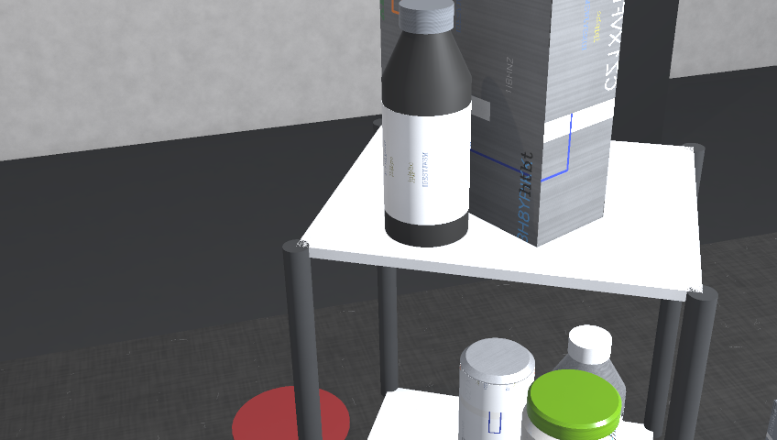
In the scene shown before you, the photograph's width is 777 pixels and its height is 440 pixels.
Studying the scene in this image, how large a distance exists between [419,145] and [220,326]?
1.613 ft

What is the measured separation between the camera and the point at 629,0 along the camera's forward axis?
2.80 m

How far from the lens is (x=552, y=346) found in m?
0.91

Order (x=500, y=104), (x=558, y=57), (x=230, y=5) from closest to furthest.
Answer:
(x=558, y=57) → (x=500, y=104) → (x=230, y=5)

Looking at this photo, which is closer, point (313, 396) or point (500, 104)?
point (500, 104)

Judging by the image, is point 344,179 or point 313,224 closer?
point 313,224

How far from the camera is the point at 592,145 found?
0.55 meters

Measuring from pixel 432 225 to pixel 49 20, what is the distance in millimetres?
2758

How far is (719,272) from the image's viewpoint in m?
1.02

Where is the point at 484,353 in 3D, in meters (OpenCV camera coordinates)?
(0.068, 0.095, 0.665)

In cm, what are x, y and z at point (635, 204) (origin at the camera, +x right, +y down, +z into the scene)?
(15.7, -1.0, 59.6)

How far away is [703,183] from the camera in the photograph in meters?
2.89

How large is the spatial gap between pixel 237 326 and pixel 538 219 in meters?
0.49

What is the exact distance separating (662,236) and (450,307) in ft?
1.43

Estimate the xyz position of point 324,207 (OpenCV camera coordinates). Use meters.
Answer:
(-0.041, -0.008, 0.601)

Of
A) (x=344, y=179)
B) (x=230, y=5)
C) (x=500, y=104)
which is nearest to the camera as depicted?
(x=500, y=104)

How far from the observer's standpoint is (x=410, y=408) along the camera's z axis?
2.692 feet

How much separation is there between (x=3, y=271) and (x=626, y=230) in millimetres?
2261

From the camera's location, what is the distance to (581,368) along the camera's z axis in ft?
2.17

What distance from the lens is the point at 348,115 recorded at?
342.4cm

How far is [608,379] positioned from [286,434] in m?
0.29

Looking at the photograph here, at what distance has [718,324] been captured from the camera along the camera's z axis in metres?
0.94
